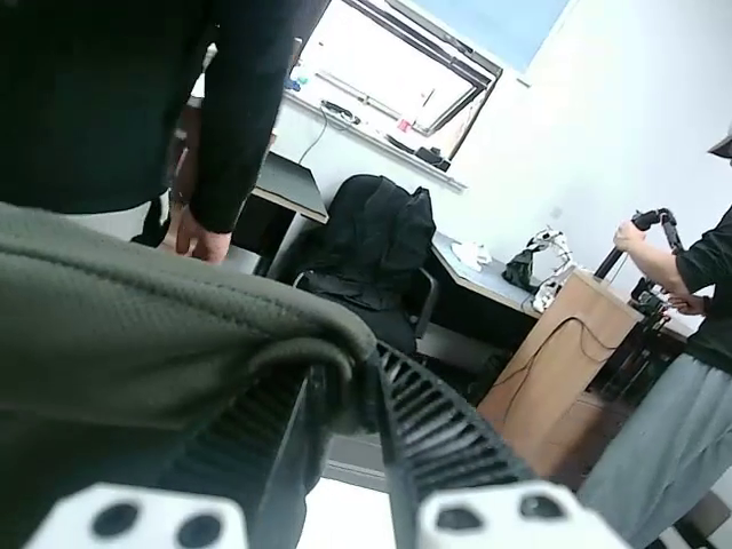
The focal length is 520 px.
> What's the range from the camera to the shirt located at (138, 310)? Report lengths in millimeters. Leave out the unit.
133
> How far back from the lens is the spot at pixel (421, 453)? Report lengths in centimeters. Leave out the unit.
9.1
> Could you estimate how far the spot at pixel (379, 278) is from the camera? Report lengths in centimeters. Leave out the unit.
222.9
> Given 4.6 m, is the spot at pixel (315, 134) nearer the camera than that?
yes
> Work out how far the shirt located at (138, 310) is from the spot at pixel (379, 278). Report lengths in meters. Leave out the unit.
2.102
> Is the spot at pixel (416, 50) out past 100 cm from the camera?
yes
